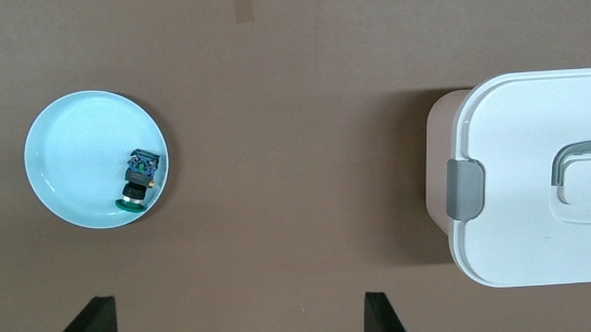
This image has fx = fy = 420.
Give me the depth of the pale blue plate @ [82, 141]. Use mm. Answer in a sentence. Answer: Relative to the camera, the pale blue plate @ [82, 141] sits at a depth of 562 mm.
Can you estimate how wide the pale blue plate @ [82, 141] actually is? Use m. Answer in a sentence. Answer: The pale blue plate @ [82, 141] measures 0.185 m across.
